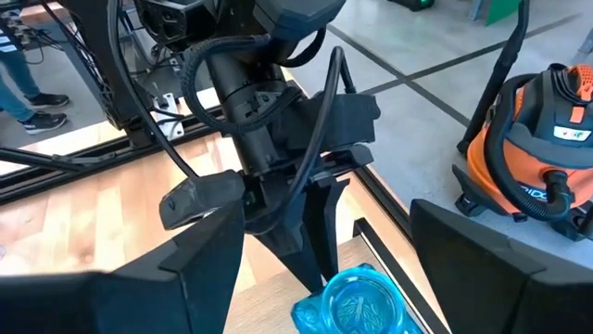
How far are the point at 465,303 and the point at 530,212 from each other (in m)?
1.211

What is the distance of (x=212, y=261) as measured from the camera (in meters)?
0.081

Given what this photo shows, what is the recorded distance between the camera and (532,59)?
7.475 ft

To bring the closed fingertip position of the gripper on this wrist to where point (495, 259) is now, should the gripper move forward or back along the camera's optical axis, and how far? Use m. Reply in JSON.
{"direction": "back", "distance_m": 0.046}

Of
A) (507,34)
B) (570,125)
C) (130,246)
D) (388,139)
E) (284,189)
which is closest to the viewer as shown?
(284,189)

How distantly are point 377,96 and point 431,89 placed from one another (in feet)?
1.269

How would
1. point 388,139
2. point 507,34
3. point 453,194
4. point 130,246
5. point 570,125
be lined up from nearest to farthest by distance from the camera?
point 130,246 → point 570,125 → point 453,194 → point 388,139 → point 507,34

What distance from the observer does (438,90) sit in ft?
6.941

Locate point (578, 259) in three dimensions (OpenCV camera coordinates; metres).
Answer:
(1.157, 0.384, 1.224)

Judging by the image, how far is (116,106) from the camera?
571 mm

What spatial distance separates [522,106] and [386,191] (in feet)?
3.452

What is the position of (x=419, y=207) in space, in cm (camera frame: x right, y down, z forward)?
(4.0, 1.4, 9.7)

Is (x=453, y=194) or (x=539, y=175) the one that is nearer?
(x=539, y=175)

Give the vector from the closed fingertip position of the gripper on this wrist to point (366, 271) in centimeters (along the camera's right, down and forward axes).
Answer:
(3.0, 4.2, 6.2)

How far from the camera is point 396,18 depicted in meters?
2.977

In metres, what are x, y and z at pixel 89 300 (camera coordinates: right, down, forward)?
(-0.029, 0.019, 0.042)

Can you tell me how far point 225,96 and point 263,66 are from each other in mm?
36

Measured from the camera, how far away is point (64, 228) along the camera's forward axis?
0.550 m

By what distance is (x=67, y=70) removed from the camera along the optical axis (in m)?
2.587

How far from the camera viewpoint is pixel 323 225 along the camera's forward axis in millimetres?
230

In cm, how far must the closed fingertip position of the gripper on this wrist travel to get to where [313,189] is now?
12.8

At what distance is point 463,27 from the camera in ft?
9.054

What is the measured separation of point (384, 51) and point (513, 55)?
1414 mm

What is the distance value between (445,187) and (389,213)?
3.894ft

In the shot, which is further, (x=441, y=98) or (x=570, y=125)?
(x=441, y=98)

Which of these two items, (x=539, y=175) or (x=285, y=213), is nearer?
(x=285, y=213)

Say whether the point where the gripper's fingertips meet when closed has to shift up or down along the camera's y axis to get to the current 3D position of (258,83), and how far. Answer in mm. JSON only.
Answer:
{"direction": "up", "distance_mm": 78}
